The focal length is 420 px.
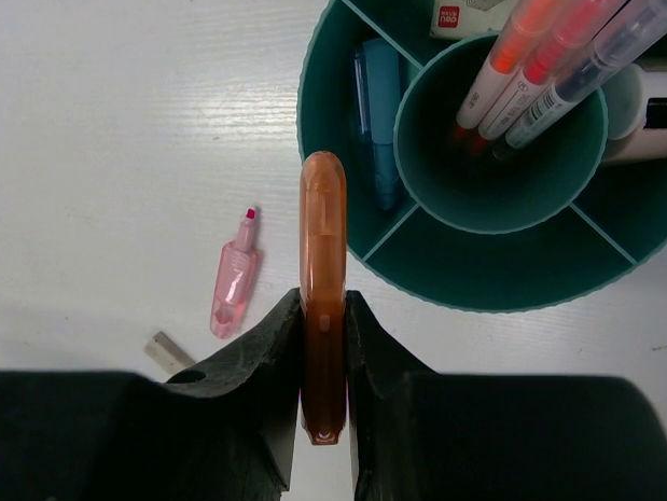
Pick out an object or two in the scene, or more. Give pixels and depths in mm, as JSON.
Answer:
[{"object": "orange marker", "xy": [322, 205], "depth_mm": 115}]

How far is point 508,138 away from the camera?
16.0cm

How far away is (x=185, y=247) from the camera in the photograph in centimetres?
32.9

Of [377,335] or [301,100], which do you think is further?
[301,100]

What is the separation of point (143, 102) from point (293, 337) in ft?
0.835

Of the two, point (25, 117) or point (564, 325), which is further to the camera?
point (25, 117)

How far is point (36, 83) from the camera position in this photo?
31.2cm

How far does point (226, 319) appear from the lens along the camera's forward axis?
338mm

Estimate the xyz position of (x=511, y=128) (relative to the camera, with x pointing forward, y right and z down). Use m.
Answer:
(0.152, 0.065, -0.045)

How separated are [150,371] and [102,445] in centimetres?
40.6

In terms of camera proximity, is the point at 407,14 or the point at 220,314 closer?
the point at 407,14

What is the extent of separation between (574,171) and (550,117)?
0.019 m

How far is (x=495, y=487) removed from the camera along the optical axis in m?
0.030

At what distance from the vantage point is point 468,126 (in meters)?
0.164

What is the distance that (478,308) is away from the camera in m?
0.176

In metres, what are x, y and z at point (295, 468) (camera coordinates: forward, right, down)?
(0.389, -0.035, 0.200)

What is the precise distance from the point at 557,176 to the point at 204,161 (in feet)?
0.755

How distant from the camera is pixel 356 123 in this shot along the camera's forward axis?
21.8 cm
